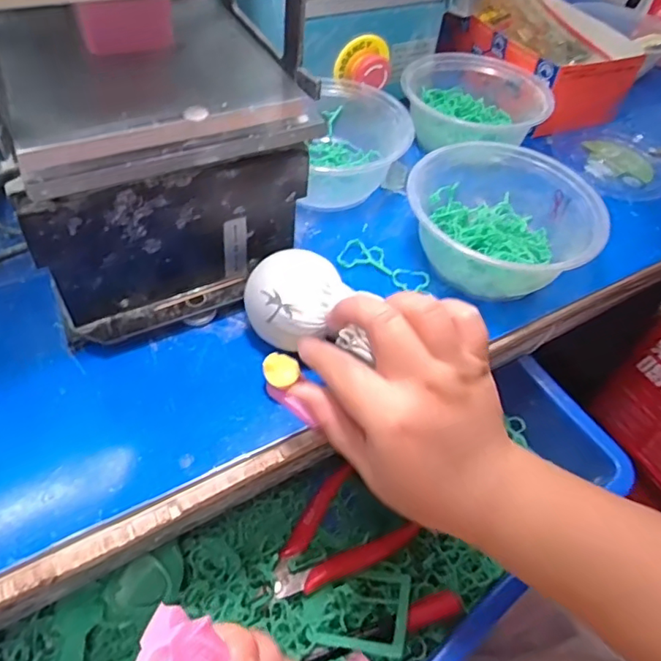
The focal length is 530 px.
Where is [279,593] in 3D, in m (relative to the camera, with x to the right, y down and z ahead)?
(-0.034, 0.167, 0.383)

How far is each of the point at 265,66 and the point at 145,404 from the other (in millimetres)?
204

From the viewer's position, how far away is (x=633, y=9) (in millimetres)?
635

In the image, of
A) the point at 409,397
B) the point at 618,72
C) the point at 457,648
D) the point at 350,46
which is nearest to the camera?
the point at 409,397

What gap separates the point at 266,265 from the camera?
1.066ft

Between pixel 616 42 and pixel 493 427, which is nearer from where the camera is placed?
pixel 493 427

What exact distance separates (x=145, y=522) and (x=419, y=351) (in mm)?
164

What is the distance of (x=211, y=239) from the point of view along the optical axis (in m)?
0.326

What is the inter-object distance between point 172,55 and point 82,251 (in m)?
0.119

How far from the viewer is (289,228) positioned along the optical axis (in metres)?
0.352

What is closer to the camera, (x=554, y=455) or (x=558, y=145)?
(x=554, y=455)

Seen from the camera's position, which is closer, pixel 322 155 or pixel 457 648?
pixel 457 648

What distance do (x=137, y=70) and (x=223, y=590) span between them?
323 mm

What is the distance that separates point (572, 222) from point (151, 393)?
1.021 ft

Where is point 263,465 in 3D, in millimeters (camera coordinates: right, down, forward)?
(-38, 70, 311)

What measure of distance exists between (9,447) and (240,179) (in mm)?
193

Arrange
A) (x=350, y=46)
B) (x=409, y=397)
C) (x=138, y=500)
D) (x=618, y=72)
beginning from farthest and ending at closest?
(x=618, y=72), (x=350, y=46), (x=138, y=500), (x=409, y=397)

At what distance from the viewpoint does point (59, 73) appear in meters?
0.252

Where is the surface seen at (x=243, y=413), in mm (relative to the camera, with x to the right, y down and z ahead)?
(-52, 44, 321)

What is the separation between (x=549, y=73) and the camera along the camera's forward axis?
467mm

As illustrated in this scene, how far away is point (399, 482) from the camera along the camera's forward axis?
263 millimetres

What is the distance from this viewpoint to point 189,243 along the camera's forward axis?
31.9 centimetres

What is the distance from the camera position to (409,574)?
0.397m
